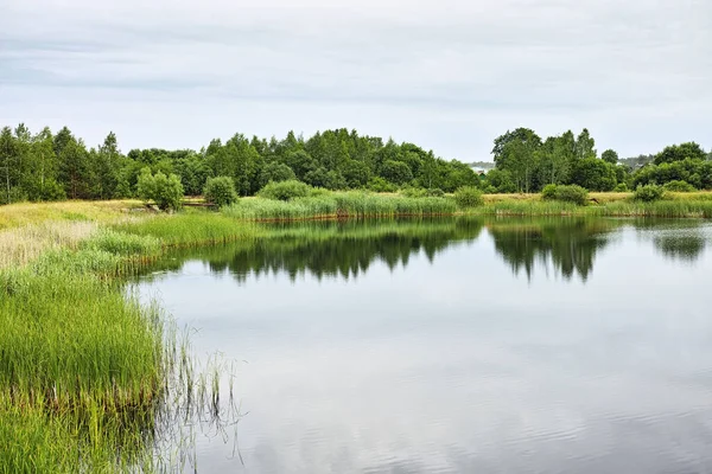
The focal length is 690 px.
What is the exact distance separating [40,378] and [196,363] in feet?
10.0

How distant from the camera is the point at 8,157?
50.6m

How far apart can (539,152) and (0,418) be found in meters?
66.7

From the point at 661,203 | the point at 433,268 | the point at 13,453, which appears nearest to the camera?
the point at 13,453

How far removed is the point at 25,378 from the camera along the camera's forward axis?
8234 mm

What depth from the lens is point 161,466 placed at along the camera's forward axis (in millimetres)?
7152

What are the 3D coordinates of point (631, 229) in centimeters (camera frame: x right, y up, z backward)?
(1535, 43, -3825)

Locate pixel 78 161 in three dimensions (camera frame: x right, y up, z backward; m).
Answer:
(-24.63, 6.70, -61.12)

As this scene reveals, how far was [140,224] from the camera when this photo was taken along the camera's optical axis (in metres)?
27.9

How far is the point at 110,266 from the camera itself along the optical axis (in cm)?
1983

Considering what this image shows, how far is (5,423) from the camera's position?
6.04 meters

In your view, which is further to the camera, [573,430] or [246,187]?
[246,187]

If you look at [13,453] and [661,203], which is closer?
[13,453]

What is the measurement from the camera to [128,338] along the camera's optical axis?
8961 millimetres

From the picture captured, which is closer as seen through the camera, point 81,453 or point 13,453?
point 13,453

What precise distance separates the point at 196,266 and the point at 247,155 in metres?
47.7

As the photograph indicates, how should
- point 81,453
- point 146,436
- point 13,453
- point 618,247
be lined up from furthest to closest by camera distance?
point 618,247, point 146,436, point 81,453, point 13,453

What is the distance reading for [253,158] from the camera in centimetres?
7131

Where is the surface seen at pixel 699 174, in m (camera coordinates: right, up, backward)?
(29.72, 5.39, -59.50)

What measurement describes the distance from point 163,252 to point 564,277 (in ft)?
47.8

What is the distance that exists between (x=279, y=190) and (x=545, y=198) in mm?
22461

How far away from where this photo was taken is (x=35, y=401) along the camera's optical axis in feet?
26.6

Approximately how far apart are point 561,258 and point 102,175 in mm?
50259
